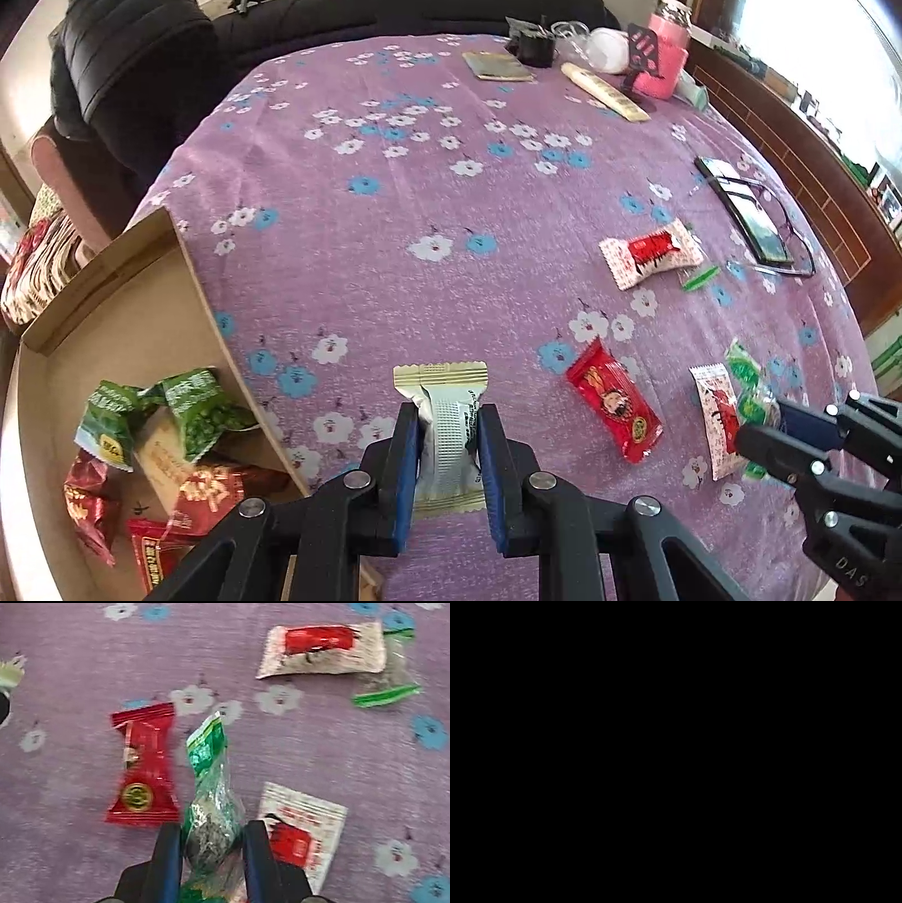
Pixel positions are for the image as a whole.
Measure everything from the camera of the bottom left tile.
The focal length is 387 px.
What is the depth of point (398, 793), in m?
0.170
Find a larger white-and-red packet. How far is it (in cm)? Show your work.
Position in the image: (324, 649)
Opposite edges: (319, 625), (321, 673)
Span in pixels = √((321 − 319)² + (673 − 625)²) = 48 px
True span ≈ 2.7 cm
Depth = focal length × true span ÷ span in pixels = 387 × 2.7 ÷ 48 = 21.8 cm
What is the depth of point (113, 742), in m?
0.212
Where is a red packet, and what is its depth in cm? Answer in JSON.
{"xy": [146, 775], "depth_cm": 17.9}
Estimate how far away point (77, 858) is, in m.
0.175
